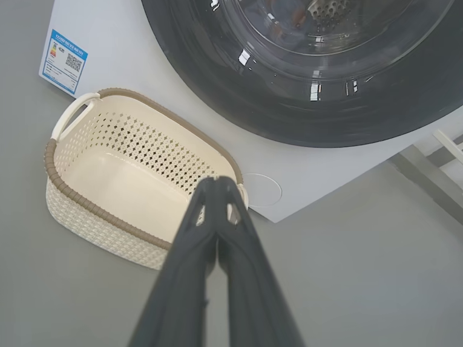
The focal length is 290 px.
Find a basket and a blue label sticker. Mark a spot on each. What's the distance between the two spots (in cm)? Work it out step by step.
Basket: pixel (129, 158), depth ≈ 56.5 cm
Blue label sticker: pixel (65, 58), depth ≈ 50.0 cm
Difference in the image plane ≈ 20.0 cm
Depth difference = 56.5 − 50.0 = 6.5 cm
Distance = √(difference in the image plane² + depth difference²) = √(20.0² + 6.5²) = 21.0 cm
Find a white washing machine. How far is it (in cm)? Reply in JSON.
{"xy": [387, 58], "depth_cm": 38.4}
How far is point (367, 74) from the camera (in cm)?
40.0
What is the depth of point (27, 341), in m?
0.335
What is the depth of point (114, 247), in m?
0.406
